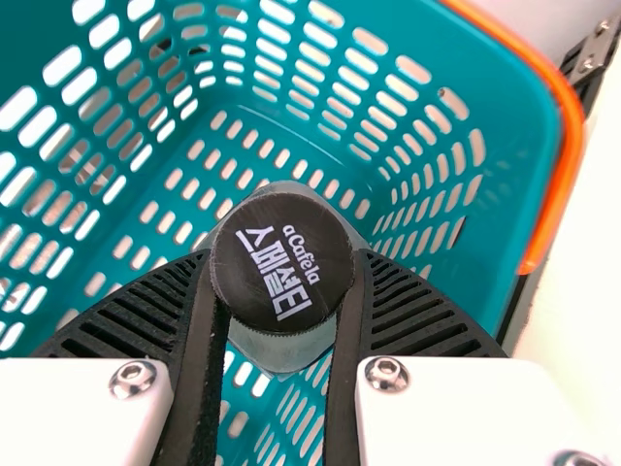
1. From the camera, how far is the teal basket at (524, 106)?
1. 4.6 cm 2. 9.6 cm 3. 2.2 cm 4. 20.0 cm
4. 20.0 cm
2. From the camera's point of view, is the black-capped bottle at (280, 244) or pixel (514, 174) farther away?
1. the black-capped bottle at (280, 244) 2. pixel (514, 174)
2. pixel (514, 174)
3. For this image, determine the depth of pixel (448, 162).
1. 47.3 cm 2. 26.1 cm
2. 26.1 cm
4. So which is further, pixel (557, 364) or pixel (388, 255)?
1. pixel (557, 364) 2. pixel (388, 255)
2. pixel (388, 255)
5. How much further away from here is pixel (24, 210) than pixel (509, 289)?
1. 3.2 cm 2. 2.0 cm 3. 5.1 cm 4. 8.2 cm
4. 8.2 cm
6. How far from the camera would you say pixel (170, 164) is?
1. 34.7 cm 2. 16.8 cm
1. 34.7 cm
